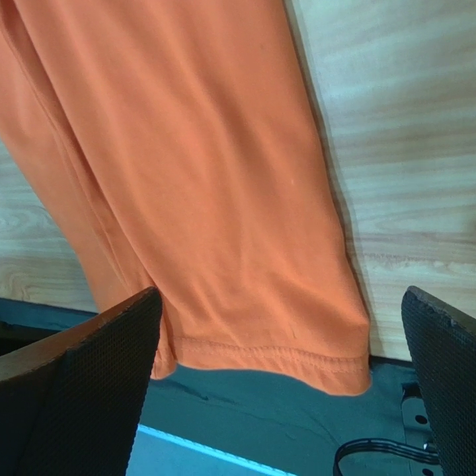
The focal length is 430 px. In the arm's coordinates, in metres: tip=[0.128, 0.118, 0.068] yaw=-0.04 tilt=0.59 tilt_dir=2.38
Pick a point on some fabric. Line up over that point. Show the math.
Fabric: at (143, 93)
Going straight down, the gripper lands at: (335, 226)
Error right in the picture ≈ -0.101 m
Error up in the picture ≈ 0.050 m
Picture right, in the arm's axes = (cos(yaw), sin(yaw)) = (cos(-0.04), sin(-0.04)) = (0.999, -0.040)
Picture up, in the arm's axes = (-sin(yaw), cos(yaw)) = (0.040, 0.999)
Move = error right × picture right + error up × picture up = -0.101 × (0.999, -0.040) + 0.050 × (0.040, 0.999) = (-0.099, 0.054) m
Goal = tip + move = (0.128, 0.118) + (-0.099, 0.054) = (0.029, 0.172) m
Length of the move = √((-0.099)² + 0.054²) = 0.113 m
Lined up before moving (within 0.02 m)? 0.113 ≥ 0.02, so no
